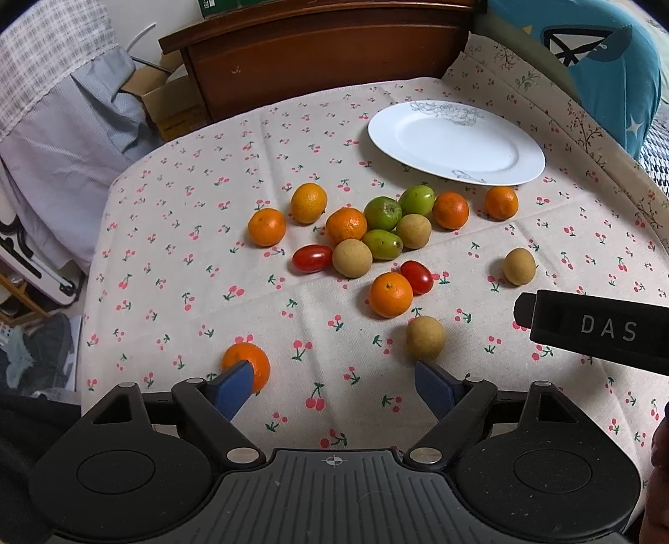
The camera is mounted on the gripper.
- additional distance the point at (580, 291) beyond the point at (359, 447): 3.3 cm
- viewer distance to the point at (312, 206): 25.0 cm
- the point at (195, 210) distance to camera: 29.8 cm
- d(the point at (205, 363), the point at (312, 206)): 14.9 cm
- farther of the point at (273, 136) and the point at (430, 255): the point at (273, 136)
- camera range to the point at (205, 363): 20.8 cm
